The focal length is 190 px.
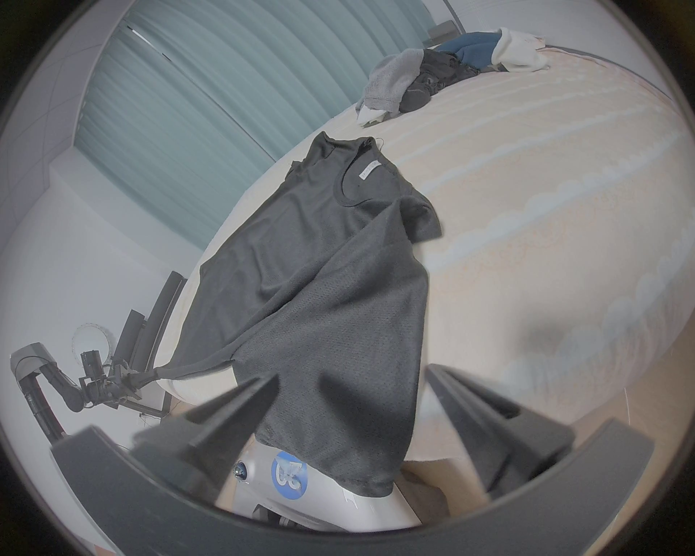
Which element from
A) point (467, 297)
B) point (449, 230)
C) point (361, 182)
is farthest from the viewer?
point (361, 182)

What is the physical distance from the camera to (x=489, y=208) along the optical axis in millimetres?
102

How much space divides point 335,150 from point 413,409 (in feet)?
1.350

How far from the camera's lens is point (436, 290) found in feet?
0.330

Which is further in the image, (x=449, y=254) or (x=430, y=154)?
(x=430, y=154)

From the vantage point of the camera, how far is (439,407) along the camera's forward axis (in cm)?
7.5

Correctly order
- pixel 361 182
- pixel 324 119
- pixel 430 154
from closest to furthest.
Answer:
pixel 430 154
pixel 361 182
pixel 324 119

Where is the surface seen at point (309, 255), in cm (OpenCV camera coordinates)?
(-3.9, -2.4, 19.1)

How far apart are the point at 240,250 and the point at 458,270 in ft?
1.309

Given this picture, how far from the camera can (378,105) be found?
0.971ft

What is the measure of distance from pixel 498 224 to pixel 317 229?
17.3cm

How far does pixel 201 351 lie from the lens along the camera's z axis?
0.238 m

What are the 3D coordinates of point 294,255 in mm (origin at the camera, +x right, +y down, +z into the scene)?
(-61, -26, 210)

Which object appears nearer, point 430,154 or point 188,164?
point 430,154

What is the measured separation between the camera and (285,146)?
1337 mm

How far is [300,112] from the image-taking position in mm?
1129

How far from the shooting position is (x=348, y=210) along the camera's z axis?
193 mm

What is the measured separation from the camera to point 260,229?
13.70 inches

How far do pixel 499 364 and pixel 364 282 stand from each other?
0.082 m

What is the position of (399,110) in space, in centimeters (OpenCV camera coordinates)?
(11.0, -35.1, 30.3)

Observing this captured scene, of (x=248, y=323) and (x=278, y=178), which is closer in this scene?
(x=248, y=323)

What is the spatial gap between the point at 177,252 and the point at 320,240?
107.47 inches
